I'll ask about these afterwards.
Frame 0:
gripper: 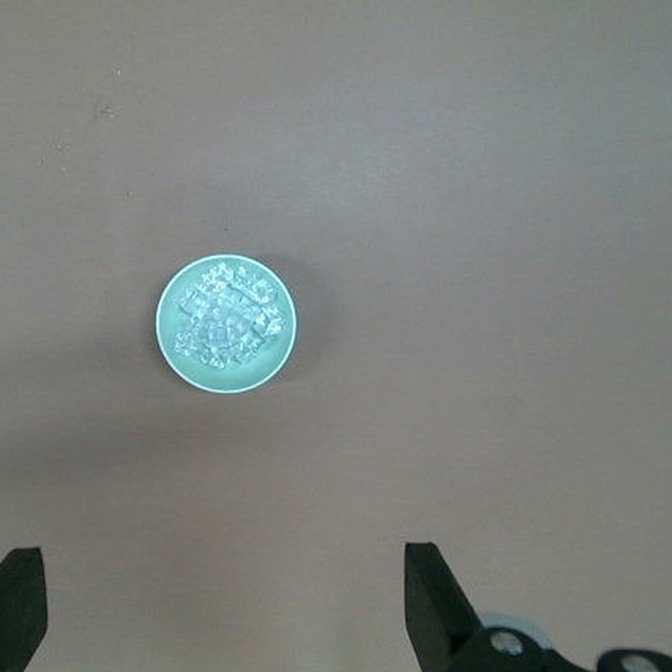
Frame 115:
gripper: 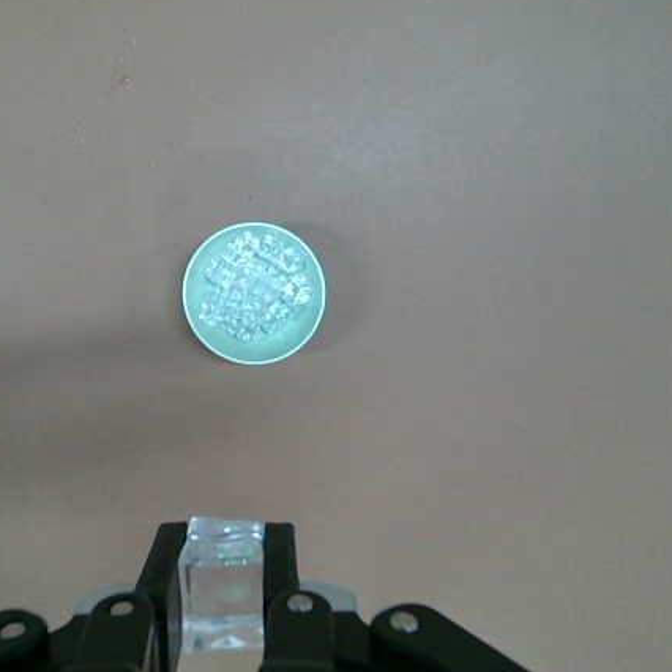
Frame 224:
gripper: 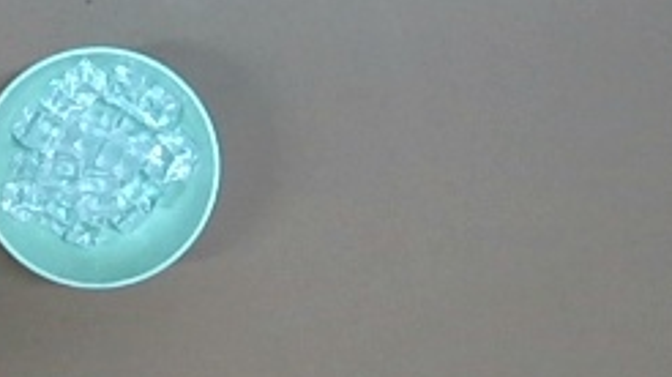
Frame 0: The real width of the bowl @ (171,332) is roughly 13.7 centimetres.
